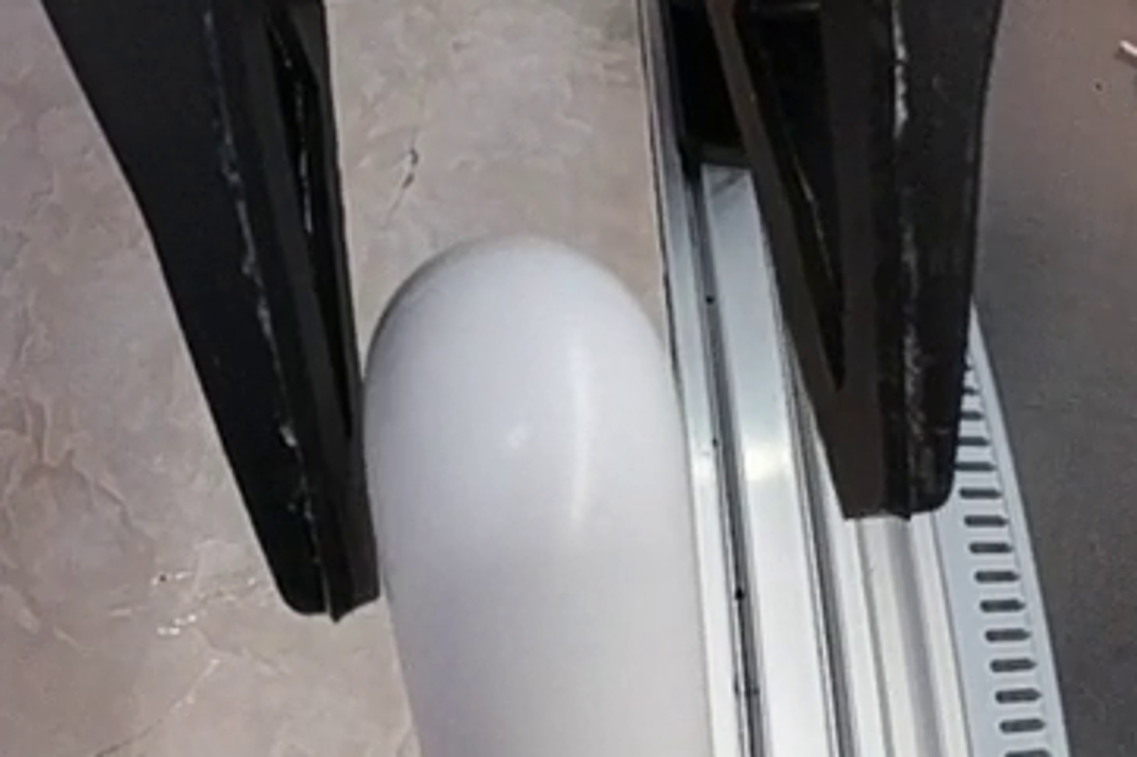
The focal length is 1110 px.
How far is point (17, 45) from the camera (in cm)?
42.8
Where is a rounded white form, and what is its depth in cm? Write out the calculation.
Position in the image: (519, 394)
Endpoints: (393, 624), (696, 590)
Size in the image = √((696 - 393)² + (624 - 590)²) = 305 px
Real size ≈ 2.1 cm
Distance from the camera = focal length · real size / size in the image = 1110 · 2.1 / 305 = 7.6 cm
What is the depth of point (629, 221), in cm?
42.6
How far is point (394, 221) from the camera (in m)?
0.41
